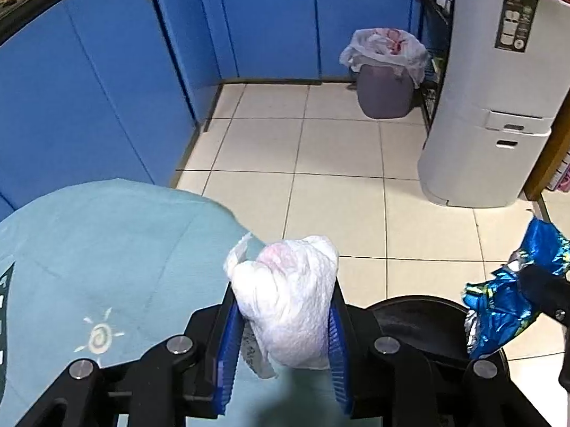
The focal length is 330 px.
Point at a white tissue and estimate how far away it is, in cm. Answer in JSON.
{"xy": [283, 291], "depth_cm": 9.7}
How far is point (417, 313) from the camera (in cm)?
35.1
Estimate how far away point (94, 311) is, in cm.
21.3
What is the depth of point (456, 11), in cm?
58.7
